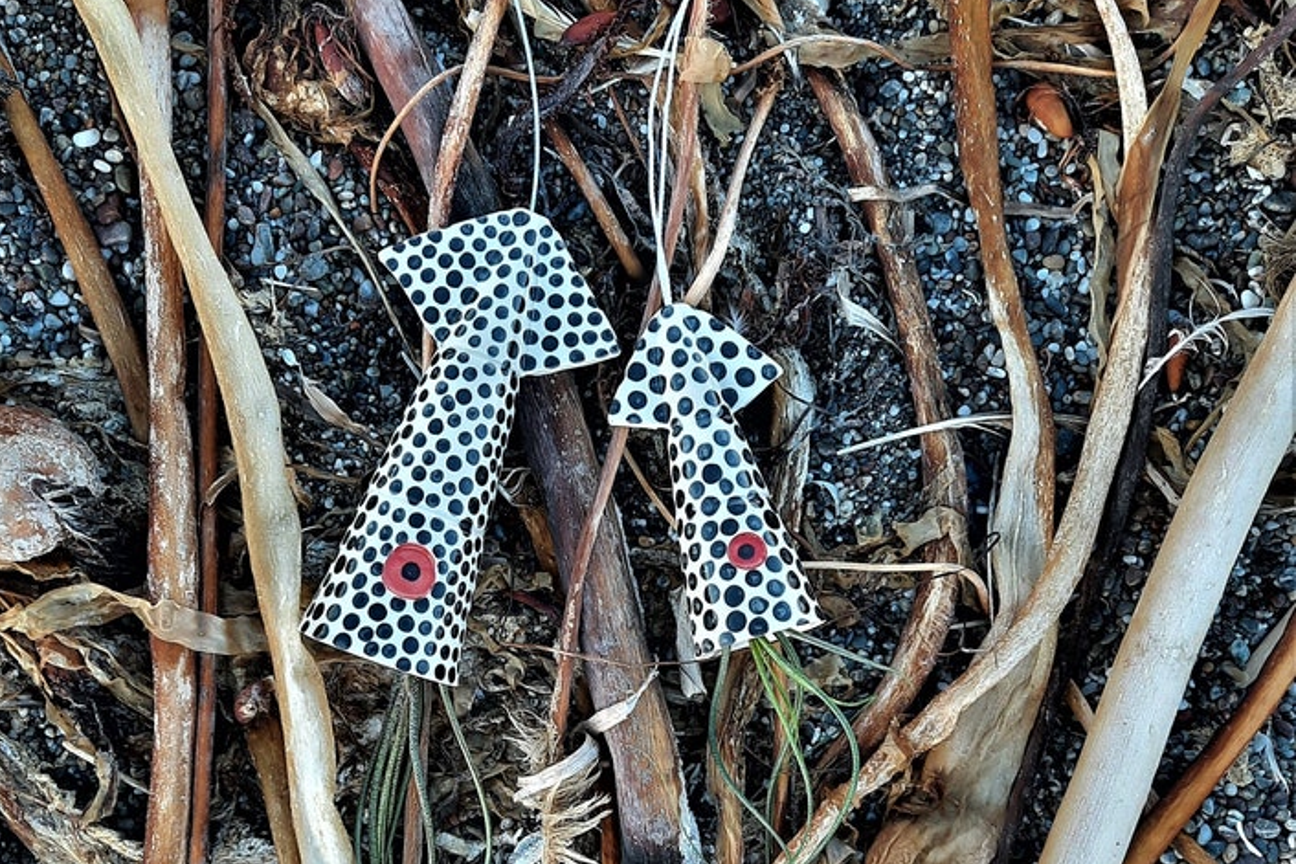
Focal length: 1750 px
1. What's the 3D distance the curved dry stick at pixel (601, 591) to the thin brown twig at pixel (927, 411) in cm?
9.7 cm
